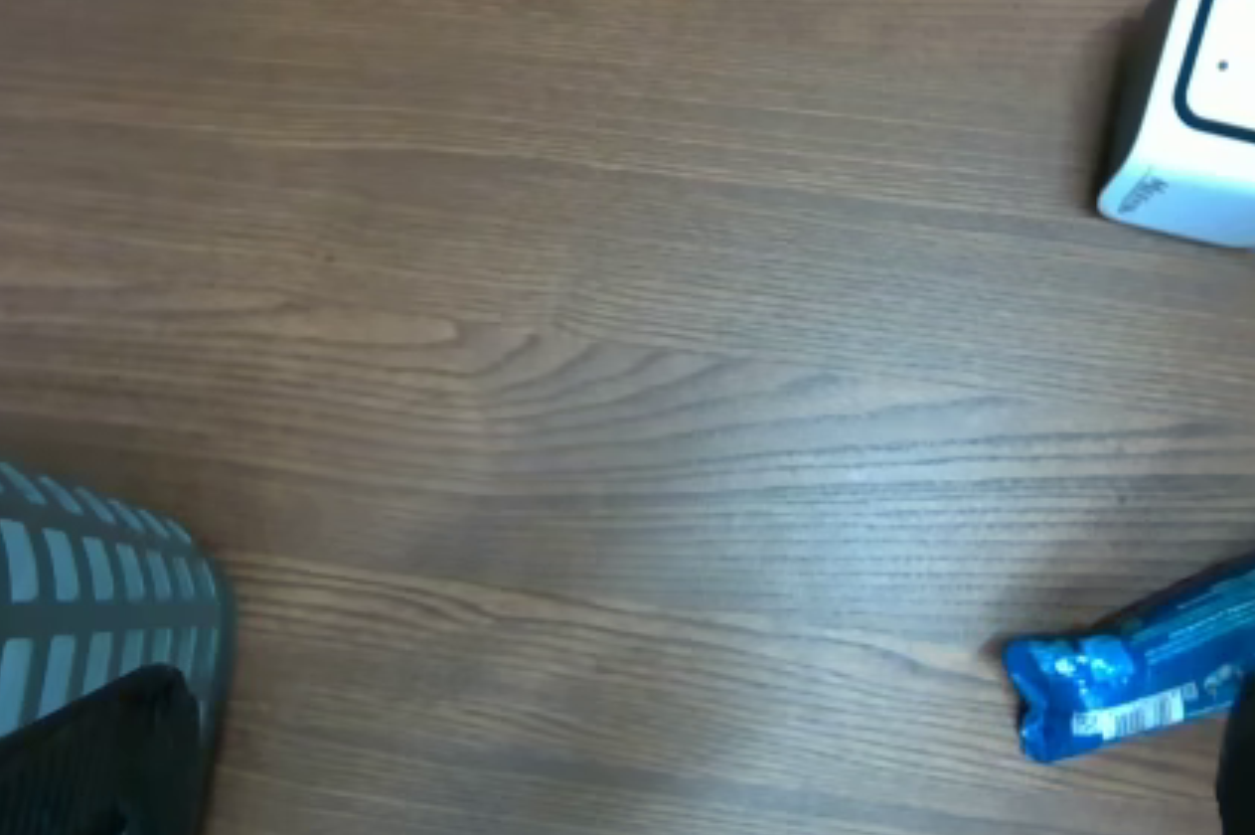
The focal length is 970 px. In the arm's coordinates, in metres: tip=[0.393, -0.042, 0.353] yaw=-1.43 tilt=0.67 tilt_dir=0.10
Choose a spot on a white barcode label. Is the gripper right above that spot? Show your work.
White barcode label: at (1152, 711)
Going straight down, the gripper lands at: (668, 623)
Offset right in the image ~ 0.207 m
Offset up in the image ~ -0.034 m
Image right, in the arm's axes = (cos(yaw), sin(yaw)) = (cos(-1.43), sin(-1.43)) = (0.140, -0.990)
Image up, in the arm's axes = (-sin(yaw), cos(yaw)) = (0.990, 0.140)
Move = offset right * image right + offset up * image up = 0.207 * (0.140, -0.990) + (-0.034) * (0.990, 0.140) = (-0.005, -0.210) m
Goal = tip + move = (0.393, -0.042) + (-0.005, -0.210) = (0.388, -0.252) m
Length of the move = sqrt((-0.005)**2 + (-0.210)**2) = 0.210 m
Lined up (within 0.02 m)? 0.210 >= 0.02, so no
